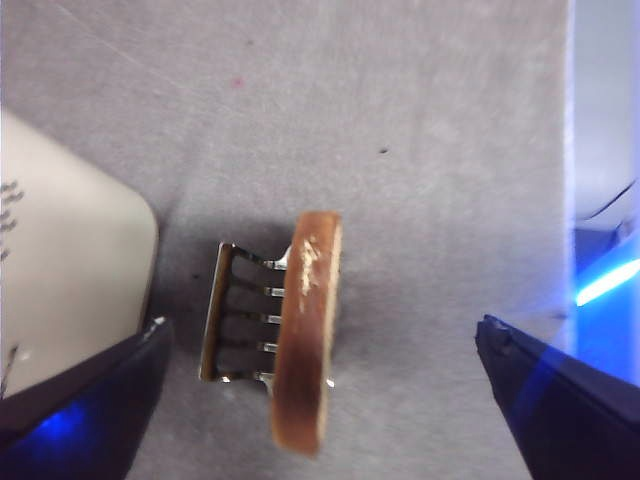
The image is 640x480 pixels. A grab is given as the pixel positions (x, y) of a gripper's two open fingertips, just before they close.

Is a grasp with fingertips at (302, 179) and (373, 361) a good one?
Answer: Yes

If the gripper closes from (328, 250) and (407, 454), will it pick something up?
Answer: No

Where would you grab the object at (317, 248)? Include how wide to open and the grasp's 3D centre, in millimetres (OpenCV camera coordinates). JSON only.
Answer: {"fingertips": [[274, 279], [369, 281]], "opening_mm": 43, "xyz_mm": [-3, 18, 201]}

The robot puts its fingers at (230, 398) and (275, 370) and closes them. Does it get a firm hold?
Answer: No

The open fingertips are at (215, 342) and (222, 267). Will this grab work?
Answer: No

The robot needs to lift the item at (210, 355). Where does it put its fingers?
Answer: [[199, 310], [238, 309]]

